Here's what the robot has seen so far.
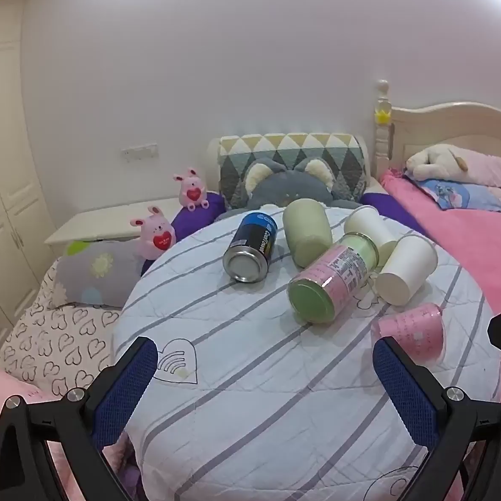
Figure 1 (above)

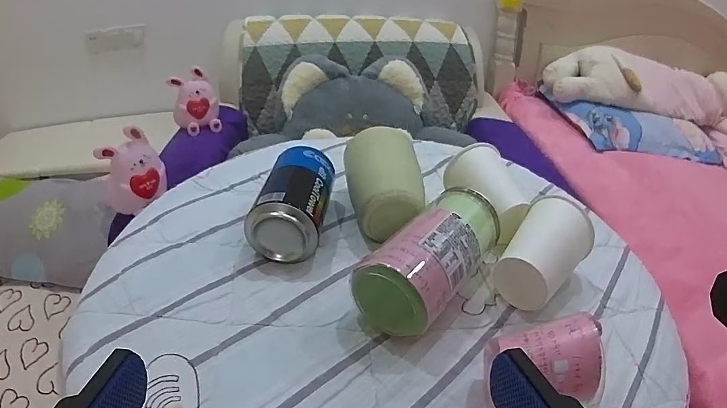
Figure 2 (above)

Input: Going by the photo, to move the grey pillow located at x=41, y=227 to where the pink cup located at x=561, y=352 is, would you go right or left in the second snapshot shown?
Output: right
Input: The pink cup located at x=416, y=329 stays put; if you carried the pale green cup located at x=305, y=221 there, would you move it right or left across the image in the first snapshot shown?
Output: right
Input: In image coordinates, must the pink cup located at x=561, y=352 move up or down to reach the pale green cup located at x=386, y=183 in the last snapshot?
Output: up
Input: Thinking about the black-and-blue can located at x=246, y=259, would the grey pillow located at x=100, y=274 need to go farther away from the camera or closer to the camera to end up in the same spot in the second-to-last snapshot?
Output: closer
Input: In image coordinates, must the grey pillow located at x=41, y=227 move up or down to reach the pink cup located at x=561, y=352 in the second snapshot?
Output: down
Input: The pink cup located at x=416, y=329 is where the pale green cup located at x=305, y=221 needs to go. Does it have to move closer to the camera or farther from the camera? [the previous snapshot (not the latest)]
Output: closer
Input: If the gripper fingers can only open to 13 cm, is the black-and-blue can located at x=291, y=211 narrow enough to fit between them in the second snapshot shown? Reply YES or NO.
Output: YES
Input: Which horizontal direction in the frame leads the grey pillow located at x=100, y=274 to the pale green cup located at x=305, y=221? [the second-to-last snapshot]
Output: right
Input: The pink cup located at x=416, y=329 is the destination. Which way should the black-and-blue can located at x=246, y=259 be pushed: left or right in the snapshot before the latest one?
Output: right
